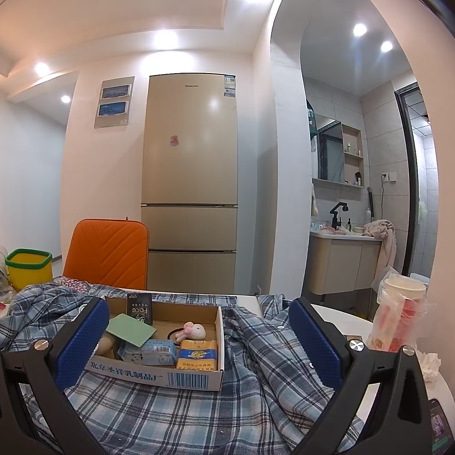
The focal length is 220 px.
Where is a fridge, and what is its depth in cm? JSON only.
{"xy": [189, 180], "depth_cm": 110.7}
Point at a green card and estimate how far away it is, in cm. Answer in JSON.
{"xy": [123, 326], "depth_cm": 29.9}
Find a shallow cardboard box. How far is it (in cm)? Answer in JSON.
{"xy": [169, 316], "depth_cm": 39.7}
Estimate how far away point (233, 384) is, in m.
0.228
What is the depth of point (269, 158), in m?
1.324
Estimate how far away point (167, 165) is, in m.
1.095
